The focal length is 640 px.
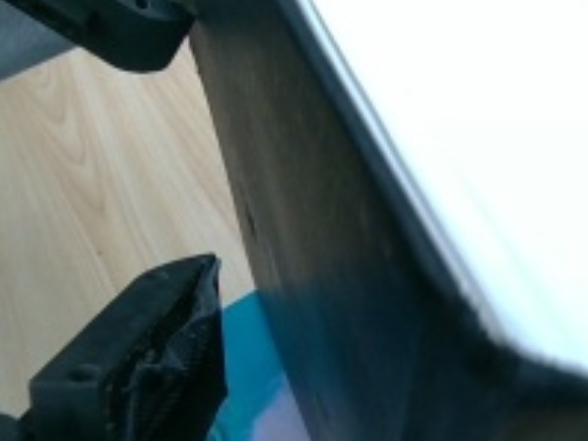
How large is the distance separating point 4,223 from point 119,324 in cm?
34.2

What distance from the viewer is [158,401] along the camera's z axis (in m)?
0.074

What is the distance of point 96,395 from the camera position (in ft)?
0.208

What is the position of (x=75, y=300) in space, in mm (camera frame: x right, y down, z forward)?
(-111, 42, 350)

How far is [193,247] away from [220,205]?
2.9 centimetres

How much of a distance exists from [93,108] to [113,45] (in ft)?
0.929

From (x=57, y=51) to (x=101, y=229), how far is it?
1.155 metres

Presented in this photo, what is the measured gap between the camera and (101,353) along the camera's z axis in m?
0.070

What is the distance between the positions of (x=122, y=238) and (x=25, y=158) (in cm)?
9.3

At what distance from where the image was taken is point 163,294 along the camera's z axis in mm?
82

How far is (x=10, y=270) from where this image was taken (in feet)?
1.209

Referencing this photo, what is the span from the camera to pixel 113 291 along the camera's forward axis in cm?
34.8

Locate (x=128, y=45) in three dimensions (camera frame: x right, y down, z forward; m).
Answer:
(-0.037, -0.039, 0.154)

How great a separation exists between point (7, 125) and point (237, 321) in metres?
0.234

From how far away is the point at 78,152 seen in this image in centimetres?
40.6

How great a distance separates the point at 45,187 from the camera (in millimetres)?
396

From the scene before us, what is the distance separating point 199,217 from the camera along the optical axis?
1.192 feet

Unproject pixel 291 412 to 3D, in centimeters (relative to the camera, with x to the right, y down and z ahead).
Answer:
(-0.1, 7.7, 25.5)
